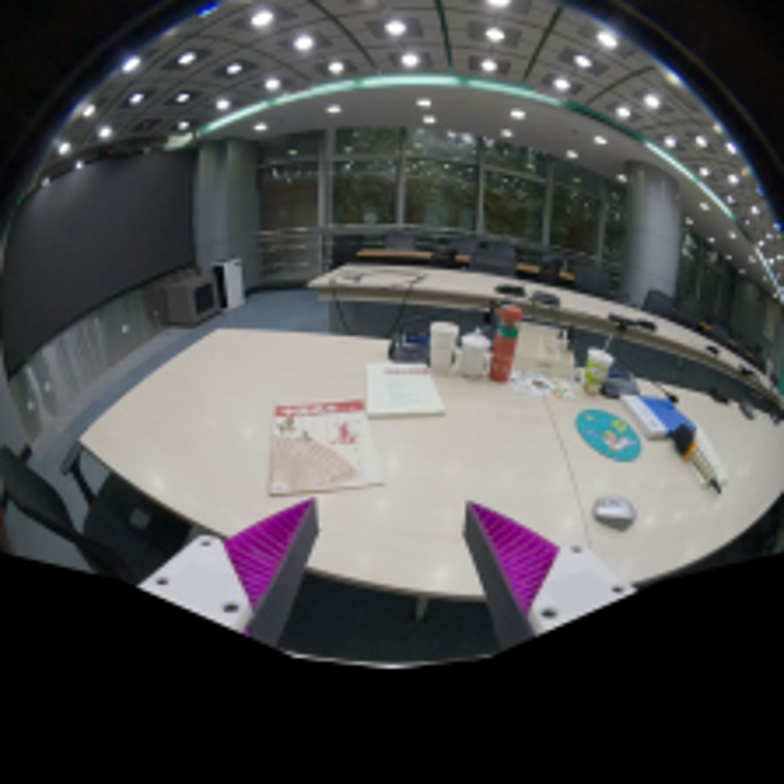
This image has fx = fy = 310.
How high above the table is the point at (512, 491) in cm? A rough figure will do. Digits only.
0
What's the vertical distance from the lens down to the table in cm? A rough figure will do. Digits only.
42
